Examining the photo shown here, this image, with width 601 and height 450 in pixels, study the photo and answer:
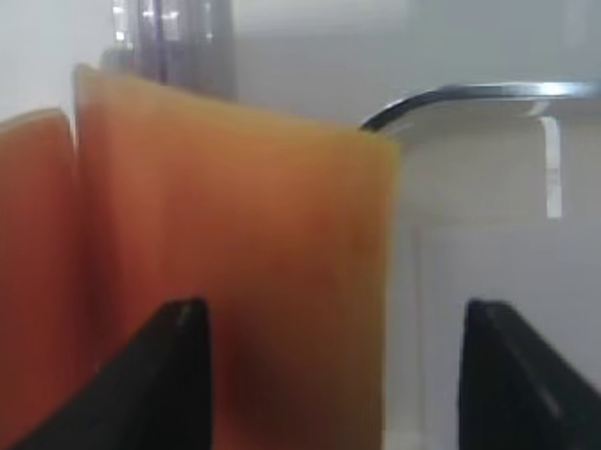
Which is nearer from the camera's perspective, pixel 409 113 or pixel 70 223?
pixel 70 223

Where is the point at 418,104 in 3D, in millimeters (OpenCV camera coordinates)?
(23, -24, 171)

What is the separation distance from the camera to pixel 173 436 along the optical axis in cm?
10.0

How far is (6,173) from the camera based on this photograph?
0.125 m

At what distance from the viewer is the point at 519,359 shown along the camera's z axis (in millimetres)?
99

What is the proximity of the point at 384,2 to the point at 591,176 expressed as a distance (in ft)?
0.181

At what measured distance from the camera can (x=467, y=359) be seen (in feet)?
0.374

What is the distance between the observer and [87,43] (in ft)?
0.566

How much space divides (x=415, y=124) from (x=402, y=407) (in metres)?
0.063

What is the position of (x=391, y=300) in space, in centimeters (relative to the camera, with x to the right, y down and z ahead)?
(1.9, 1.6, 18.8)

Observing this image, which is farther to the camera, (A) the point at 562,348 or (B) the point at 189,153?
(A) the point at 562,348

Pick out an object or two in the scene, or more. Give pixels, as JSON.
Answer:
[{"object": "cheese", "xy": [275, 226]}]

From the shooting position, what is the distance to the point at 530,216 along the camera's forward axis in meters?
0.180

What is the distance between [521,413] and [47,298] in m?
0.075

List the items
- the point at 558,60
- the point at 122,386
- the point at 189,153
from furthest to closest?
the point at 558,60 > the point at 189,153 > the point at 122,386

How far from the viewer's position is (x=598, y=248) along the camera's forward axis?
0.597 ft

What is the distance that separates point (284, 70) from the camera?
0.566 feet

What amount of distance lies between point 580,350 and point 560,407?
10.6cm
